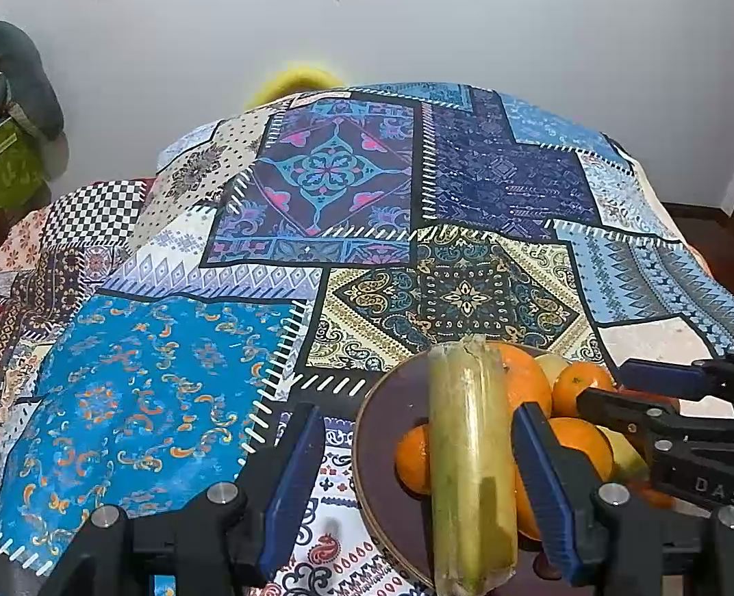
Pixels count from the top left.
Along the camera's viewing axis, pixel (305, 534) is 18.9 cm out.
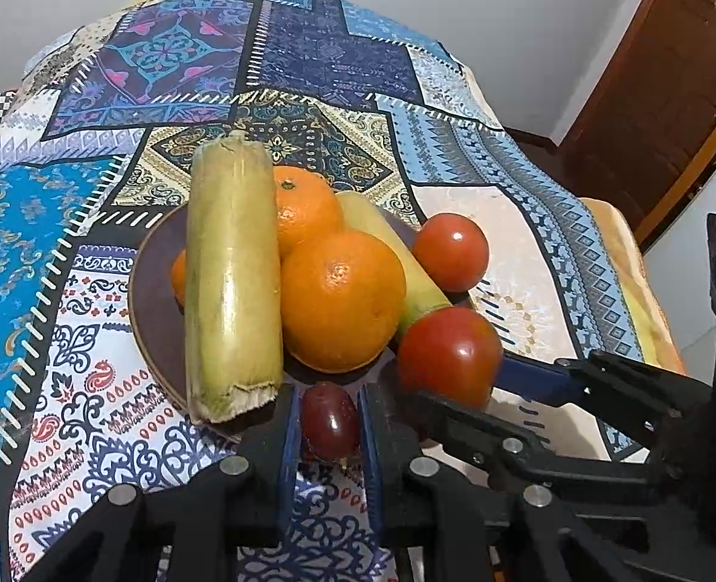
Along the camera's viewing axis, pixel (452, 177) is 34.5 cm out.
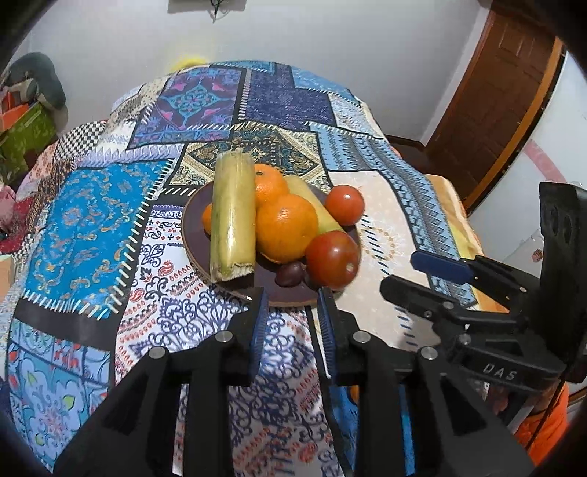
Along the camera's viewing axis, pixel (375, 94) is 141.0 cm out.
